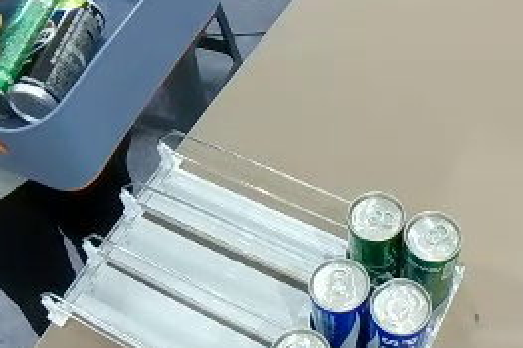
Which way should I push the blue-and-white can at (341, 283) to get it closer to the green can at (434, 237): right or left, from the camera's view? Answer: right
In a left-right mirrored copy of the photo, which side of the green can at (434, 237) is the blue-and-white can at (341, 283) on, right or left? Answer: right
